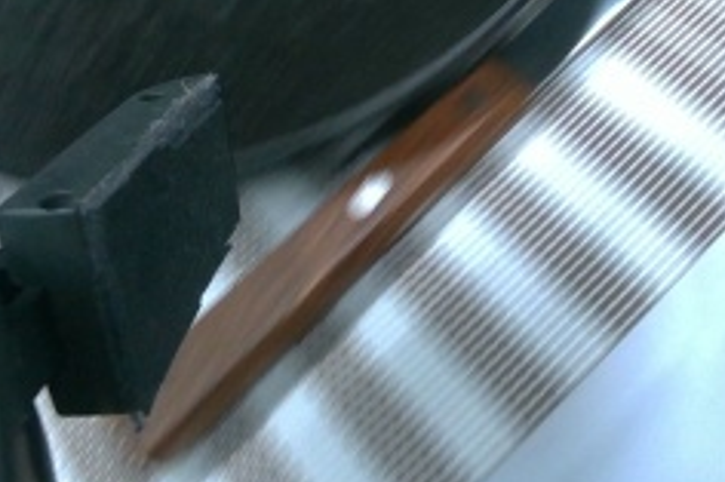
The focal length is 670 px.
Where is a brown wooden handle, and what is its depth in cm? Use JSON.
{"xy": [250, 330], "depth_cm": 12.9}
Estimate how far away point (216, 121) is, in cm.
9.8
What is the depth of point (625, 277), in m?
0.12
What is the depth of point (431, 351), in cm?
12.4
